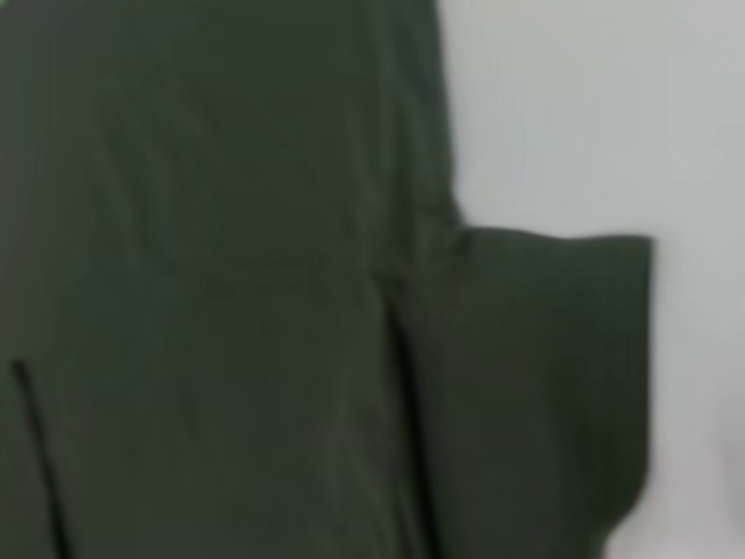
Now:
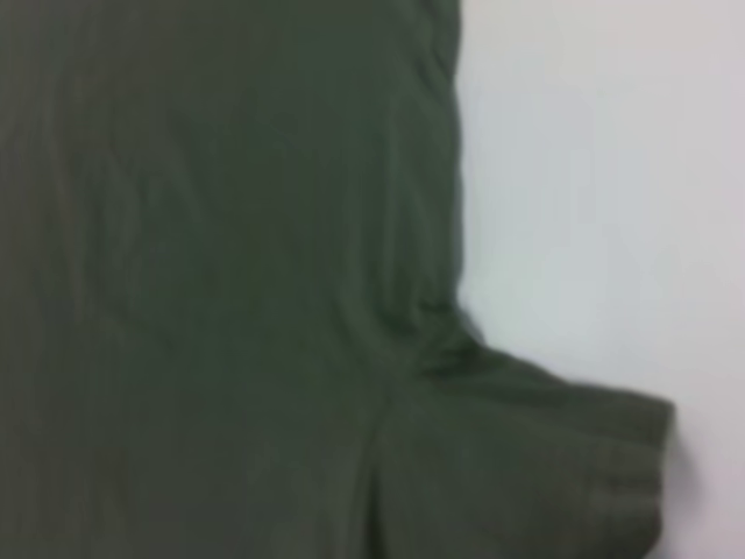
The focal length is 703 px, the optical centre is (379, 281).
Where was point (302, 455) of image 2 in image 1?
[347, 359]
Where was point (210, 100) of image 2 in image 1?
[226, 61]
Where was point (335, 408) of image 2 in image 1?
[369, 311]
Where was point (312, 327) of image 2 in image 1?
[340, 245]
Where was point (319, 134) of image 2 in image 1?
[322, 67]
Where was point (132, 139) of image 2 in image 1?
[167, 113]
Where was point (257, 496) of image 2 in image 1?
[316, 402]
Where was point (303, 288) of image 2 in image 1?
[327, 211]
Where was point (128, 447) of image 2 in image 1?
[206, 383]
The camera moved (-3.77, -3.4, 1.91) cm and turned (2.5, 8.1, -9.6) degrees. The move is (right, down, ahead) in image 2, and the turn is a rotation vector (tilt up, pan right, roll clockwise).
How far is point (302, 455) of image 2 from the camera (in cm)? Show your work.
Same point in image 1: (347, 359)
Lens distortion: small
Corrected for the turn = (347, 359) rotated by (-2.5, -8.1, 9.6) degrees = (230, 377)
Parallax in y = 377 - 455 = -78 px
Pixels from centre = 377 - 281 = 96 px
Depth = (focal length × move down - pixels from centre × move ahead) / parallax = (703 × (-3.4) - 96 × 1.91) / (-78) = (-2390.2 - 183.36) / (-78) = -2573.56 / (-78) = 33.0 cm
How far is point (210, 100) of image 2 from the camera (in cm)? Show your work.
Same point in image 1: (226, 61)
Lens distortion: small
Corrected for the turn = (226, 61) rotated by (-2.5, -8.1, 9.6) degrees = (159, 55)
Parallax in x = 159 - 210 = -51 px
Pixels from centre = 159 - 379 = -220 px
Depth = (focal length × move right - pixels from centre × move ahead) / parallax = (703 × (-3.77) - (-220) × 1.91) / (-51) = (-2650.31 - (-420.2)) / (-51) = -2230.11 / (-51) = 43.7 cm
